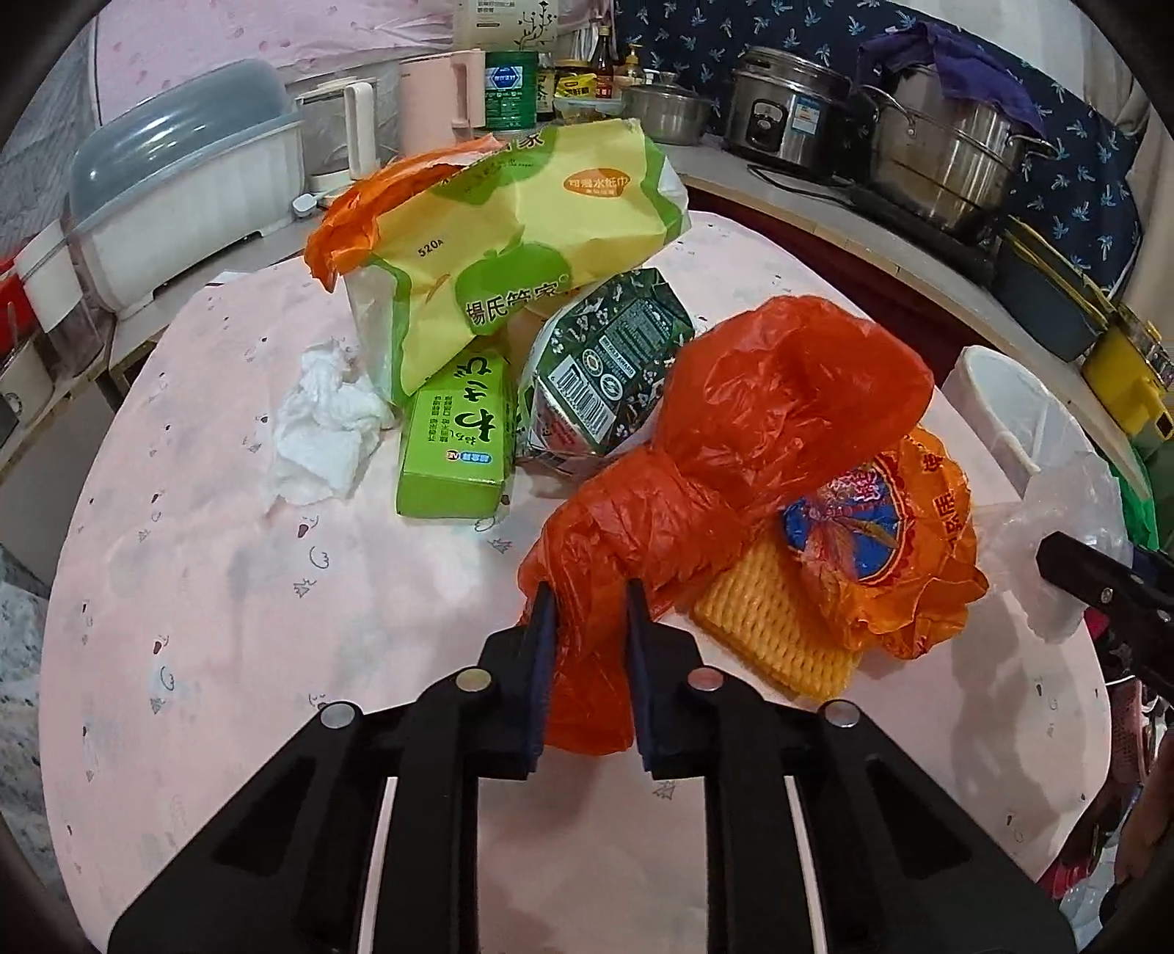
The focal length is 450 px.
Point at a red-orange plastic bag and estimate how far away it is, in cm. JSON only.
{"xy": [742, 456], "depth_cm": 12.4}
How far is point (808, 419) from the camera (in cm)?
12.3
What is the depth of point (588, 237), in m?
0.152
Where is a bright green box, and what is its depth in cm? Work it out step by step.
Location: (459, 441)
Endpoints: (407, 431), (510, 435)
Apparent size = √((510 - 407)² + (435 - 431)²) = 103 px
True size ≈ 4.3 cm
Depth = focal length · true size / apparent size = 450 · 4.3 / 103 = 18.8 cm
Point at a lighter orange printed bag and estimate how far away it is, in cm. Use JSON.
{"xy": [903, 544], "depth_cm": 13.6}
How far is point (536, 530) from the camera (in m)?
0.184
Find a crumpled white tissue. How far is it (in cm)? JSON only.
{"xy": [323, 434], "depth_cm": 18.6}
